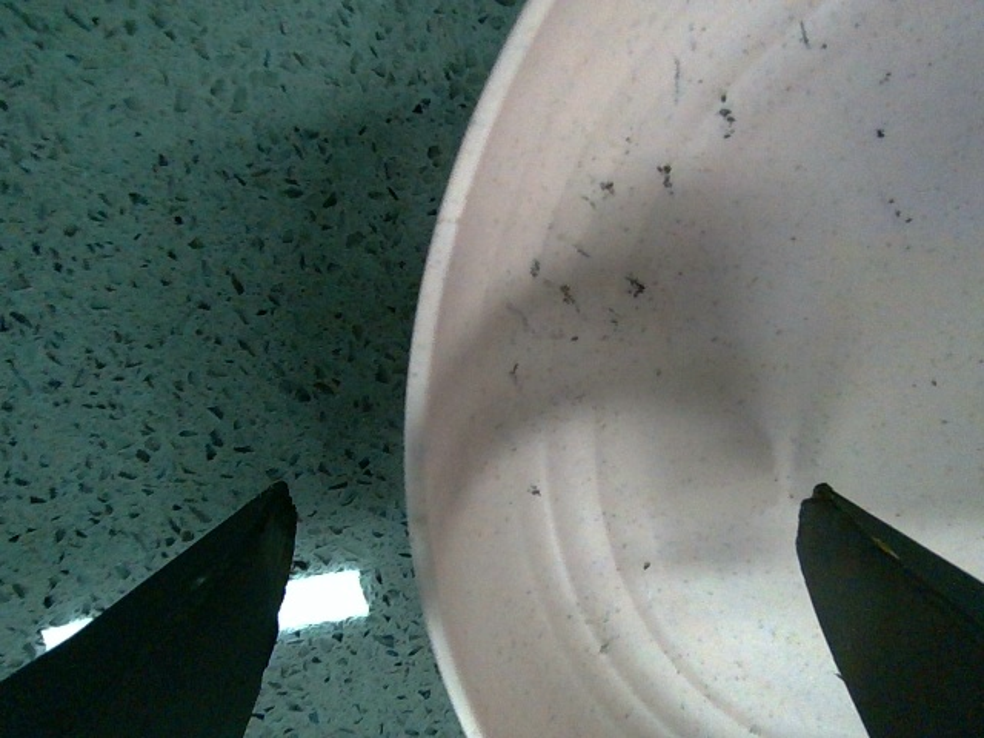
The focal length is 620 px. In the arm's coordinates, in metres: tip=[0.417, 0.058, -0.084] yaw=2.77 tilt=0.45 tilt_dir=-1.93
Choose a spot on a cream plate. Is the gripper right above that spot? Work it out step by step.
Cream plate: at (701, 299)
Spot straight below the gripper: (544, 504)
Error right in the image: about 0.027 m
Error up in the image: about 0.036 m
Image right, in the arm's axes = (cos(yaw), sin(yaw)) = (cos(2.77), sin(2.77)) = (-0.932, 0.363)
Image up, in the arm's axes = (-sin(yaw), cos(yaw)) = (-0.363, -0.932)
Move = error right * image right + error up * image up = 0.027 * (-0.932, 0.363) + 0.036 * (-0.363, -0.932) = (-0.038, -0.024) m
Goal = tip + move = (0.417, 0.058) + (-0.038, -0.024) = (0.379, 0.034) m
Distance to move = sqrt((-0.038)^2 + (-0.024)^2) = 0.045 m
Lined up (within 0.02 m)? 0.045 >= 0.02, so no
